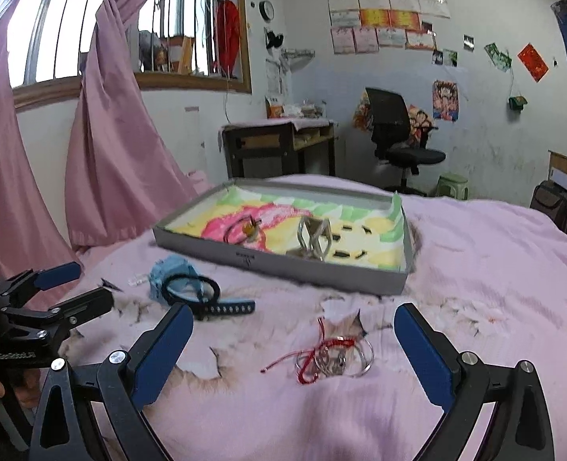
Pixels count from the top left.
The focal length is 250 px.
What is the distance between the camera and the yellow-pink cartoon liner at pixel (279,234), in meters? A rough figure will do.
approx. 0.37 meters
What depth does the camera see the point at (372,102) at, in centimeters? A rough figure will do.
approx. 156 centimeters
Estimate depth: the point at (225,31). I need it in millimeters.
approx. 1072 millimeters
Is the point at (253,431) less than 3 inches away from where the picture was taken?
nope
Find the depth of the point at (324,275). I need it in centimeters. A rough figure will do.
approx. 25 centimeters
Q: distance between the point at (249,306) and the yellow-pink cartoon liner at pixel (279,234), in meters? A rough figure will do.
approx. 0.16 meters
